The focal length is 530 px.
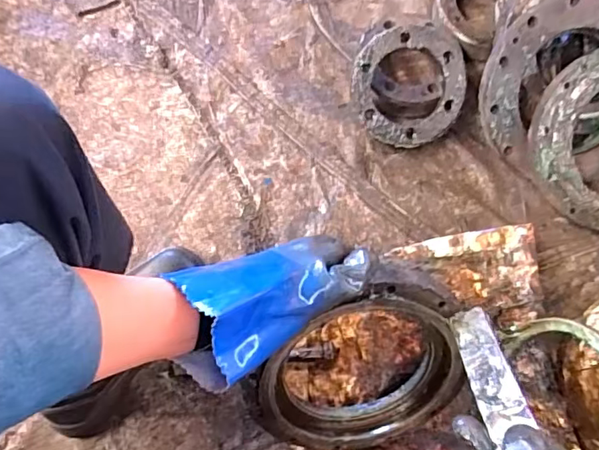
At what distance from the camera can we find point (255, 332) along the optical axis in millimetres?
392

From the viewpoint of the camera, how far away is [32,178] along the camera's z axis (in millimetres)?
311

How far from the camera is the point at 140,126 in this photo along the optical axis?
0.815 meters

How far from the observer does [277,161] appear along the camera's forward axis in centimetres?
78.9

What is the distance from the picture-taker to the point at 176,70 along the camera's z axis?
85.3 centimetres

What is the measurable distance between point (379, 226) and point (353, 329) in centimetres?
16.1

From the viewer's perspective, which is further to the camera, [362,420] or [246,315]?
[362,420]

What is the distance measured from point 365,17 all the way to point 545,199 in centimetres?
40.4

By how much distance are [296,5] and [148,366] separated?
605 millimetres

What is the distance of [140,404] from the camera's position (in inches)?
25.95

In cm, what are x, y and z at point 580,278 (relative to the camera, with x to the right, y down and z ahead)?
(37.6, 7.2, 70.5)

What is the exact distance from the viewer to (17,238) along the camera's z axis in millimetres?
300

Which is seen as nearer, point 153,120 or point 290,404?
point 290,404

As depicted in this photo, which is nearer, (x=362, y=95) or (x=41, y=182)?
(x=41, y=182)

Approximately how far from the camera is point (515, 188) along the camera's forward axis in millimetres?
767

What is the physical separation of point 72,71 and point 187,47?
18.3cm

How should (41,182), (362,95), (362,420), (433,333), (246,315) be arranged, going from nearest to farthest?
(41,182) < (246,315) < (433,333) < (362,420) < (362,95)

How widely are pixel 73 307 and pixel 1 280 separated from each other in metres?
0.044

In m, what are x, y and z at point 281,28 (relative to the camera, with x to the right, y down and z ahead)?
(-0.028, -0.311, 0.863)

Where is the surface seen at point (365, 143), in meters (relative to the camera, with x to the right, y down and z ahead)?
(0.096, -0.117, 0.781)

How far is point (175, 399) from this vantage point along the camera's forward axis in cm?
66.5

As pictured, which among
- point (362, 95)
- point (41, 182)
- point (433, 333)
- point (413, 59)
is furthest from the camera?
point (413, 59)

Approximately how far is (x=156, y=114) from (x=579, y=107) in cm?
59.0
